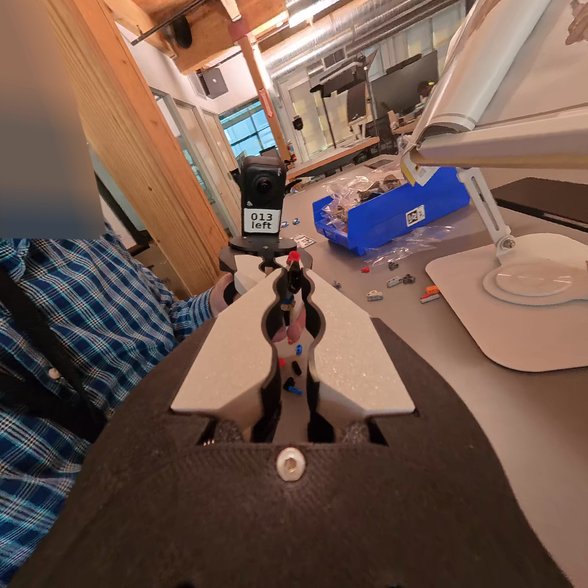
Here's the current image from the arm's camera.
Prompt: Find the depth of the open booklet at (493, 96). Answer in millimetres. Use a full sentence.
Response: Measured from the camera, the open booklet at (493, 96) is 219 millimetres away.

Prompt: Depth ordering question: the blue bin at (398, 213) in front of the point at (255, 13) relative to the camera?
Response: yes

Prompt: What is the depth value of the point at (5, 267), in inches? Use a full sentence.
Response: The point at (5, 267) has a depth from the camera of 7.5 inches.

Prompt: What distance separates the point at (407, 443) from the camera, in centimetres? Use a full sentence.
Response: The camera is separated from the point at (407, 443) by 5.7 centimetres.

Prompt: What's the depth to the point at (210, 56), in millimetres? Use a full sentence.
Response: Relative to the camera, the point at (210, 56) sits at a depth of 4240 millimetres.

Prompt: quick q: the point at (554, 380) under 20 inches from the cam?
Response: yes

